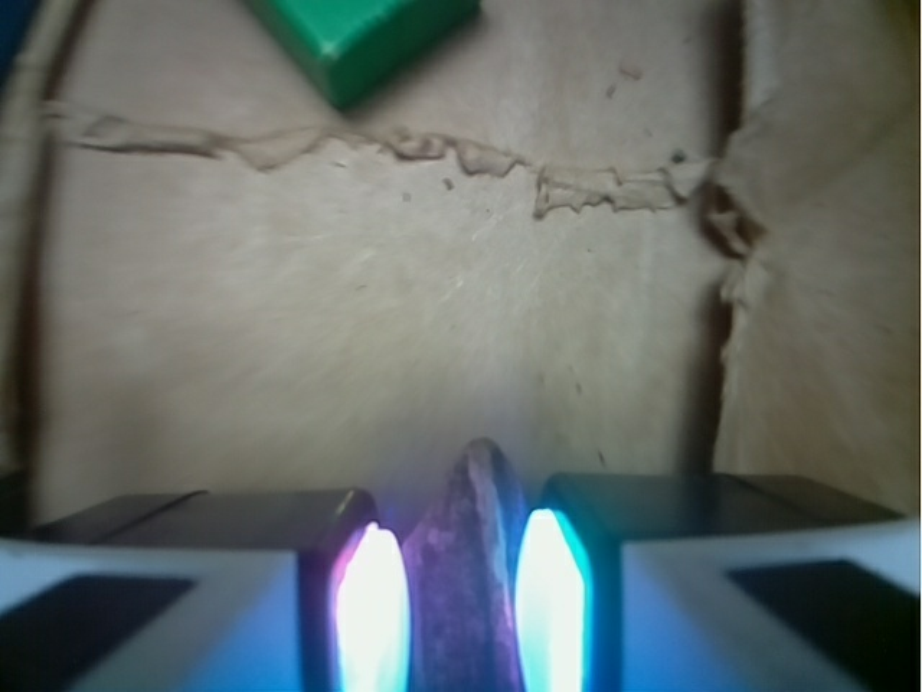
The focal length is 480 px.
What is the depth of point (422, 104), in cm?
7.3
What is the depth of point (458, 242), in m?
0.074
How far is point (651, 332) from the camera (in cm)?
7.5
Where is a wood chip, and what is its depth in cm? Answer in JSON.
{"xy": [464, 578], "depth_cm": 7.4}
